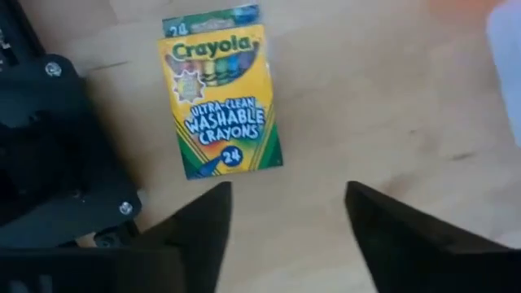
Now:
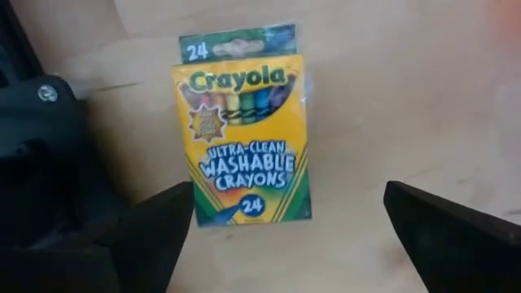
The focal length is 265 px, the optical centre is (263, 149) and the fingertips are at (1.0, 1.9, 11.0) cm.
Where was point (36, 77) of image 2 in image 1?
[42, 56]
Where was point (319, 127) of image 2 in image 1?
[286, 91]
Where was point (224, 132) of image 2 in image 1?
[203, 92]
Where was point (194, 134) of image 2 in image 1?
[178, 96]
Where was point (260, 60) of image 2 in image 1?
[228, 31]
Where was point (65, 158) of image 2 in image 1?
[70, 124]
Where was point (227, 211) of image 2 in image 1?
[211, 162]
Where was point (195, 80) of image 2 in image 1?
[177, 50]
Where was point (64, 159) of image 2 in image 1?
[69, 125]
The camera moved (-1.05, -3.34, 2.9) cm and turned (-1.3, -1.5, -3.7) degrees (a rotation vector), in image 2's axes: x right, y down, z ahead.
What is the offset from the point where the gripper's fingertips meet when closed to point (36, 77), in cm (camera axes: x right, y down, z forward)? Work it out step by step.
Same point in image 1: (42, 56)
Lens distortion: small
Without the rotation = (42, 56) rotated by (1.3, 1.5, 3.7) degrees = (58, 37)
Parallax in y = 37 - 77 = -40 px
Pixels from centre = 37 - 149 = -112 px
Depth = (focal length · move down - pixels from centre · move ahead) / parallax = (265 · (-3.34) - (-112) · 2.9) / (-40) = (-885.1 - (-324.8)) / (-40) = -560.3 / (-40) = 14.0 cm
Right of the camera ≈ -12.2 cm
Down from the camera ≈ -3.8 cm
Offset = (right, down, depth) - fingertips = (-12.2, -3.8, 14.0) - (1.0, 1.9, 11.0) = (-13.2, -5.7, 3.0) cm
Is that point where the fingertips would close? no
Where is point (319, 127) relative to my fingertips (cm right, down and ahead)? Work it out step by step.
Same point in image 1: (286, 91)
Lens distortion: small
Without the rotation = (286, 91) rotated by (1.3, 1.5, 3.7) degrees = (297, 86)
Parallax in y = 86 - 127 = -41 px
Pixels from centre = 86 - 149 = -63 px
Depth = (focal length · move down - pixels from centre · move ahead) / parallax = (265 · (-3.34) - (-63) · 2.9) / (-41) = (-885.1 - (-182.7)) / (-41) = -702.4 / (-41) = 17.1 cm
Right of the camera = (x - centre x) · depth / focal length = (319 - 263) · 17.1 / 265 = 3.6 cm
Down from the camera = (y - centre y) · depth / focal length = (127 - 149) · 17.1 / 265 = -1.4 cm
Offset = (right, down, depth) - fingertips = (3.6, -1.4, 17.1) - (1.0, 1.9, 11.0) = (2.6, -3.3, 6.1) cm
Is that point where the fingertips would close? no
